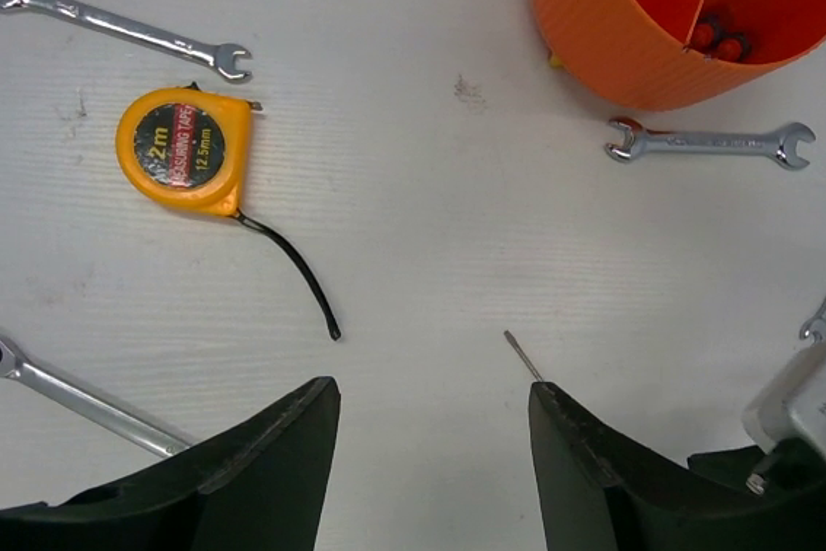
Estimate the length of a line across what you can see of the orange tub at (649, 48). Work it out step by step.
True size ≈ 13.2 cm
Edges: (542, 40), (825, 40)
Size in the image = 825 - 542 = 283 px
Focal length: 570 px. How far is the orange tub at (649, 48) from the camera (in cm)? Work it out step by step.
Distance from the camera = focal length × true size / size in the image = 570 × 13.2 / 283 = 26.6 cm
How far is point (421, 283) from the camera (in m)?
0.314
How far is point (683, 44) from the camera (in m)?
0.241
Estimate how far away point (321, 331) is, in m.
0.302
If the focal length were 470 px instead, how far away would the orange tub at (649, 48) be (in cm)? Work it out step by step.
Distance from the camera = focal length × true size / size in the image = 470 × 13.2 / 283 = 21.9 cm
